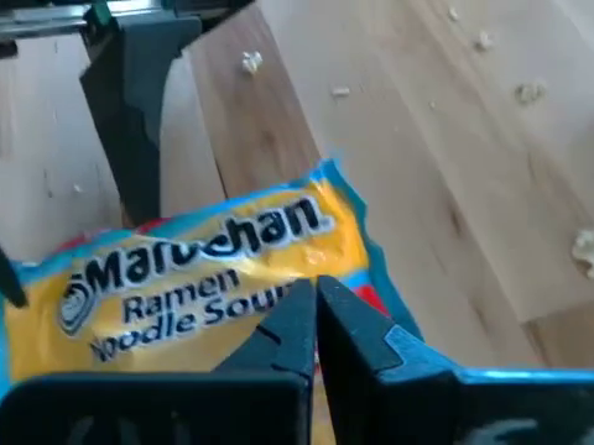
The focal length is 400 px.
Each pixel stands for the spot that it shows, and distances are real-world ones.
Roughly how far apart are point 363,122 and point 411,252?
62mm

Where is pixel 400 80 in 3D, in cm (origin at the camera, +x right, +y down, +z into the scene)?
(4.7, -6.5, 18.6)

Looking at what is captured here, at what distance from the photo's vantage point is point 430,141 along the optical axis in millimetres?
173

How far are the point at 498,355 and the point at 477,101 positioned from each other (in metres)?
0.107

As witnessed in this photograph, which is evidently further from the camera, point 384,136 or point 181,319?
point 384,136

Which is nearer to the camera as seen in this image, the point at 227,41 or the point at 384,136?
the point at 384,136

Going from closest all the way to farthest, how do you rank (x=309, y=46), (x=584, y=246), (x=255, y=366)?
(x=255, y=366) → (x=584, y=246) → (x=309, y=46)

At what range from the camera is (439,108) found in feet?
0.589

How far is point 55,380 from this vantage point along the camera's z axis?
3.5 centimetres

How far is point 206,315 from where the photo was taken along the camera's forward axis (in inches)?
4.44

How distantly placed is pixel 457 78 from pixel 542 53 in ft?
0.138

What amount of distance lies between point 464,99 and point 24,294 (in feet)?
0.615

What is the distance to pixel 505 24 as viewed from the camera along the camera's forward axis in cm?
19.7

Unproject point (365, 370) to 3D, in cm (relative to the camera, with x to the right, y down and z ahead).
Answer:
(1.0, 2.3, 6.2)

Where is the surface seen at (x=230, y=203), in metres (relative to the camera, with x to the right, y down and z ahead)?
(-0.022, -0.006, 0.133)

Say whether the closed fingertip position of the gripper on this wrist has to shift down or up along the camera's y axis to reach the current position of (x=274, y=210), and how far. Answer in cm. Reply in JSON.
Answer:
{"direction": "up", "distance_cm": 2.2}

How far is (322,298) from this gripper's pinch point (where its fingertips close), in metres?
0.021

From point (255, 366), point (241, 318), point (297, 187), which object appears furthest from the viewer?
point (297, 187)

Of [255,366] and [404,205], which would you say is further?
[404,205]

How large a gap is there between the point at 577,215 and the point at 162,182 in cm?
16.6

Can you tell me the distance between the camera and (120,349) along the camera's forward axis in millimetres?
112

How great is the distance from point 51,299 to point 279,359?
104 mm

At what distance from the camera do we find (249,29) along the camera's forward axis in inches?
8.02

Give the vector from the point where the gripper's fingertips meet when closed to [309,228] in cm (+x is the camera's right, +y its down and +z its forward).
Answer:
(-0.1, -1.7, 1.5)

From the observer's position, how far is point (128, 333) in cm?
11.4

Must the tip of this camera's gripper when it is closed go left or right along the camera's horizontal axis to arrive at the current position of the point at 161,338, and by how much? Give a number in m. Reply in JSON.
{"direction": "left", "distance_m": 0.043}

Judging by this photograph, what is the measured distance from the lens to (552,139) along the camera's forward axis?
0.561 ft
